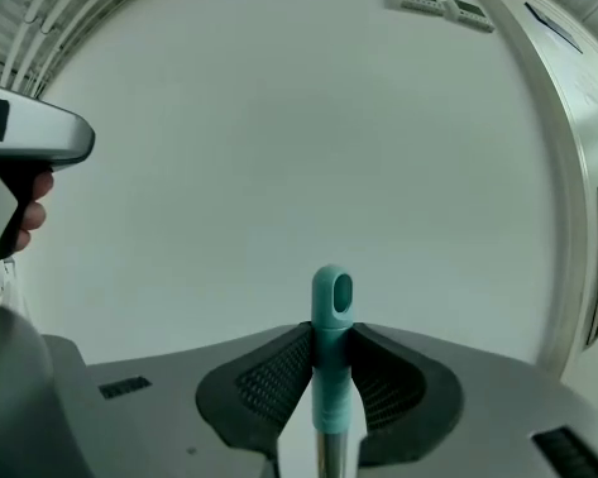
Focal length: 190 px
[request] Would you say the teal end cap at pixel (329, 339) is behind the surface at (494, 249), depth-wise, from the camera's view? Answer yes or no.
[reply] No
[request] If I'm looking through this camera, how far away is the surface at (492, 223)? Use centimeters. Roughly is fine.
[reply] 16
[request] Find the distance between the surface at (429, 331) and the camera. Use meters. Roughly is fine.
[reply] 0.18
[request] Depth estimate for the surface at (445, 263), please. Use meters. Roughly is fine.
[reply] 0.17
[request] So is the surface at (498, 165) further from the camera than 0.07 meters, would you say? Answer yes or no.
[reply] Yes
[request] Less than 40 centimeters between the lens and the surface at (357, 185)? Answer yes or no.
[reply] Yes
